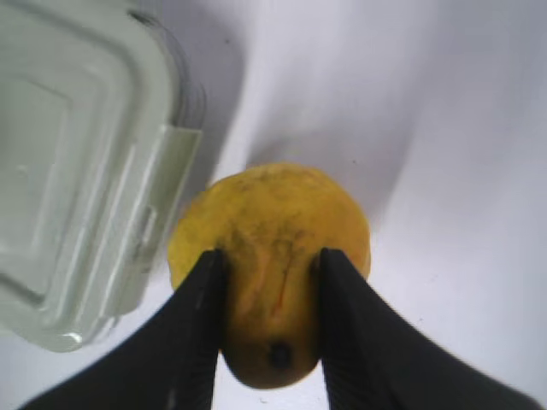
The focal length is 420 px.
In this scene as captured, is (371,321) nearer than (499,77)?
Yes

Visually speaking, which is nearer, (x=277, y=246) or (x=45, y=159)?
(x=277, y=246)

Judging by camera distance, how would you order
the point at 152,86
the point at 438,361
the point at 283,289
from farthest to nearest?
the point at 152,86 > the point at 283,289 > the point at 438,361

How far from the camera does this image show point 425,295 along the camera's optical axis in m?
0.185

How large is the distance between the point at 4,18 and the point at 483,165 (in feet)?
0.627

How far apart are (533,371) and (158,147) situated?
17.8cm

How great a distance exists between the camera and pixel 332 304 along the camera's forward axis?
0.304 ft

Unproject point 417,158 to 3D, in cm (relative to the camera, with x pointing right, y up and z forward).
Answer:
(6.0, 1.3, 17.8)

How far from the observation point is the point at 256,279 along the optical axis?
10.5 centimetres

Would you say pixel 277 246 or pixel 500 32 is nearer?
pixel 277 246

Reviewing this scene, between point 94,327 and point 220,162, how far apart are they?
88 millimetres

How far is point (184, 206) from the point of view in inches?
8.20

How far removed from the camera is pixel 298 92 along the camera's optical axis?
187 mm

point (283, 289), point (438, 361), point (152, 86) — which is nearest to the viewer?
point (438, 361)

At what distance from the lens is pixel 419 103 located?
17.5 cm

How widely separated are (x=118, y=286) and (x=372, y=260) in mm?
108

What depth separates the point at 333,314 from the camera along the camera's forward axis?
0.092m

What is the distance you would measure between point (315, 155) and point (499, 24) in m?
0.087

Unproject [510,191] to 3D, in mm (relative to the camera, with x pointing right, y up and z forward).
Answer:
(95, -1, 171)

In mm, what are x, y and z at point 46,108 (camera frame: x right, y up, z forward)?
(-84, 30, 156)

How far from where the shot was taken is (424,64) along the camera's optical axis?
17.3 cm

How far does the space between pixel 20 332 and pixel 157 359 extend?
0.470 ft

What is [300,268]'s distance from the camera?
0.110 metres
